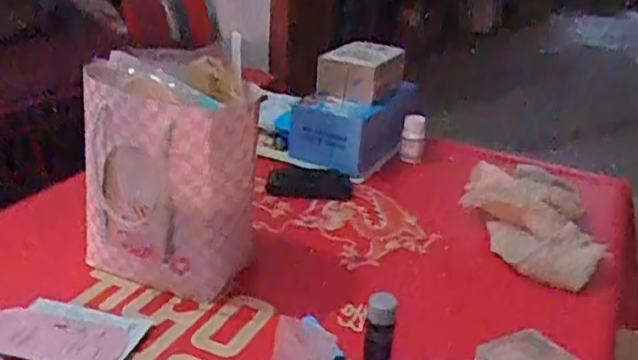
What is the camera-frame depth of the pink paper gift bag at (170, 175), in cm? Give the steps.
Edge pixels: (180, 49), (181, 296)
True size across the view ≈ 23.5 cm
Apparent size = sqrt((181 - 180)^2 + (296 - 49)^2) = 247 px
Focal length ≈ 650 px
Distance = focal length * true size / apparent size = 650 * 23.5 / 247 = 61.8 cm
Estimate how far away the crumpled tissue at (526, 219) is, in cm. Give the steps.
Edge pixels: (471, 169), (595, 271)
True size across the view ≈ 19.0 cm
Apparent size = sqrt((595 - 471)^2 + (271 - 169)^2) = 161 px
Distance = focal length * true size / apparent size = 650 * 19.0 / 161 = 76.7 cm
